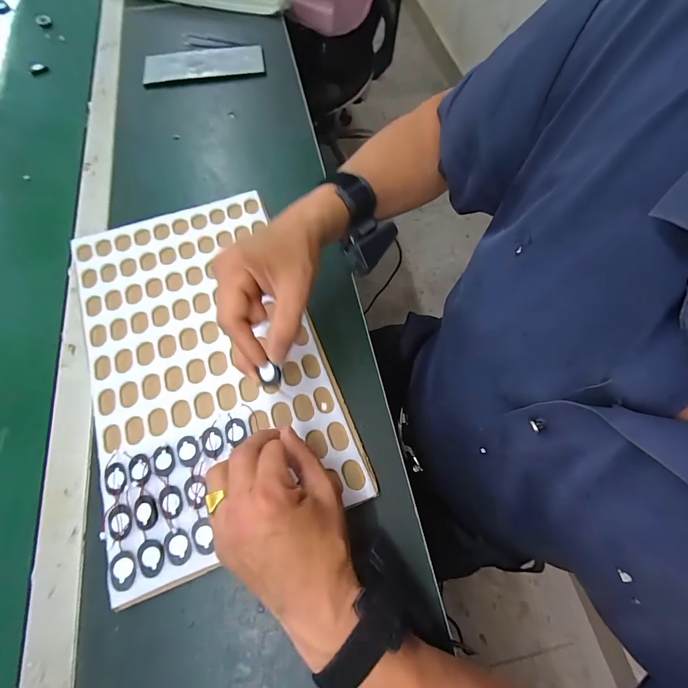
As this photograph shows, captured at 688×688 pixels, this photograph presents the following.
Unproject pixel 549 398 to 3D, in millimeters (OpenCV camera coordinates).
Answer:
(118, 32, 198)

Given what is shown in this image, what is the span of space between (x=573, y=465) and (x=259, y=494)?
0.611 feet

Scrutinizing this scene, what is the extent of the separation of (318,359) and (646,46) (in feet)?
0.981

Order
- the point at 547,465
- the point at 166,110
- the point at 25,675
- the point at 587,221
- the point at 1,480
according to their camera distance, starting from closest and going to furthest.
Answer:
the point at 587,221
the point at 547,465
the point at 25,675
the point at 1,480
the point at 166,110

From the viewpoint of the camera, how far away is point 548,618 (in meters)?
0.844

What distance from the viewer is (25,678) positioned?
0.254 m

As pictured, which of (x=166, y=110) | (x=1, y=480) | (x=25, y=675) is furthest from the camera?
(x=166, y=110)

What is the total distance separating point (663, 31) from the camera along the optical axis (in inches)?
6.06

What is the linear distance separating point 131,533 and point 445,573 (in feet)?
1.314

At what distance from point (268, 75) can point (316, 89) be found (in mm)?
487

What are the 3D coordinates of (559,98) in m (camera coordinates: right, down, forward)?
(0.124, -0.141, 0.202)

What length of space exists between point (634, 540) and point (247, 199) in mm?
478

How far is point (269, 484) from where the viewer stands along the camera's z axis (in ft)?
0.711

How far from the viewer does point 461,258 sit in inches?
50.54

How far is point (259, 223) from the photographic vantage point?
0.435 metres

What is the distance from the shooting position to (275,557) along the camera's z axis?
20.9 cm

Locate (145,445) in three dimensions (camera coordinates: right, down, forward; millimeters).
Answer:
(-190, 98, 317)

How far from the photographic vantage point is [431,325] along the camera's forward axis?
55.8cm

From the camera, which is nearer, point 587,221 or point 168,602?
point 587,221

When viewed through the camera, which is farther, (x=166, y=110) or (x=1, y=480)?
(x=166, y=110)

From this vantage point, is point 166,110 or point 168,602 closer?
point 168,602

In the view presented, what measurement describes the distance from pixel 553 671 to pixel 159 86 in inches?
57.39

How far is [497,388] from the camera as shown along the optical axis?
24.6cm
